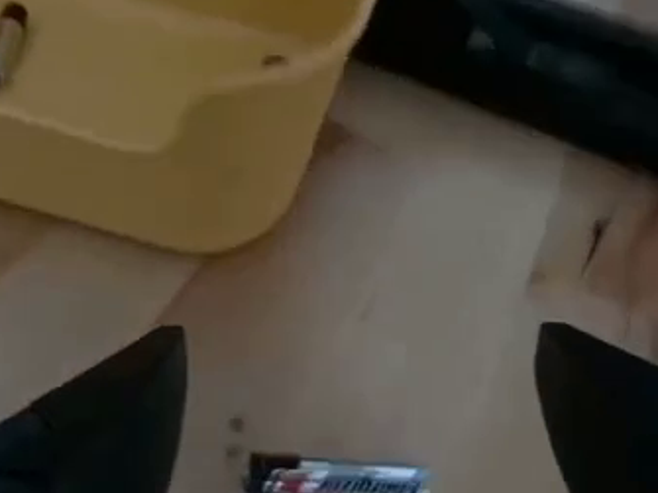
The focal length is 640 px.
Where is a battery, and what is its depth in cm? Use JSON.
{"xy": [283, 474], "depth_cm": 15.4}
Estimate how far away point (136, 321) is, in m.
0.18
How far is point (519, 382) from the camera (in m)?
0.18
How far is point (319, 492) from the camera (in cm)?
15.5
